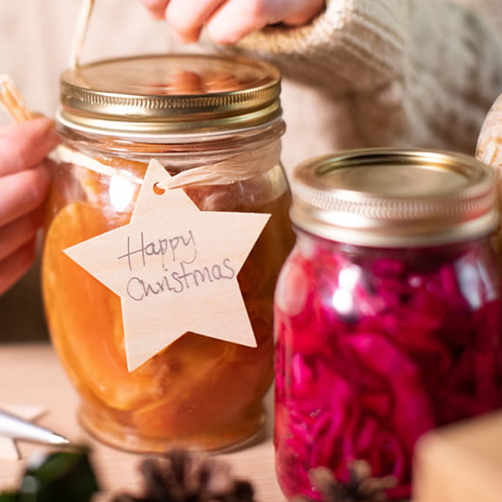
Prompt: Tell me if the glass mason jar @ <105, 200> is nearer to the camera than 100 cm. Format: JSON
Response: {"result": true}

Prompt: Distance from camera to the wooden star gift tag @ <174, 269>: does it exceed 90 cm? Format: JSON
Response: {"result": false}

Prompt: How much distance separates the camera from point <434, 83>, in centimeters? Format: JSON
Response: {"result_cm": 71.5}

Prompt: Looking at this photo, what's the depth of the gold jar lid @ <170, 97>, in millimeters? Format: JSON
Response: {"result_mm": 534}

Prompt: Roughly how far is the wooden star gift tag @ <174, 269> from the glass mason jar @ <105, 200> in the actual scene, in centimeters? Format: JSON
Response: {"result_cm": 4.1}

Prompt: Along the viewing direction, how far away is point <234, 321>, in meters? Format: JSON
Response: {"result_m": 0.552}

